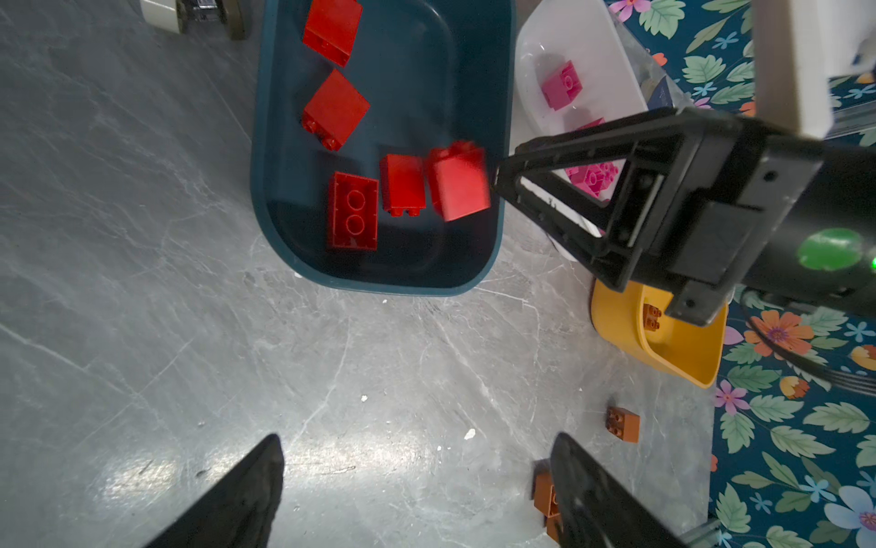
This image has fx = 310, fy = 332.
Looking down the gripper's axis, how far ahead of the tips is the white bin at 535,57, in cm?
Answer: 33.2
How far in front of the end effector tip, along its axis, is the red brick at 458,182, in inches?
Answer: 5.7
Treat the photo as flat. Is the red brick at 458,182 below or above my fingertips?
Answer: above
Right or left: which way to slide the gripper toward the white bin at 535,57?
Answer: right
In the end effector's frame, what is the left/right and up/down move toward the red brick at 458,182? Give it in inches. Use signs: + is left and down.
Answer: [-0.9, -1.9]
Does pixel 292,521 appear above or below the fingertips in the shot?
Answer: below
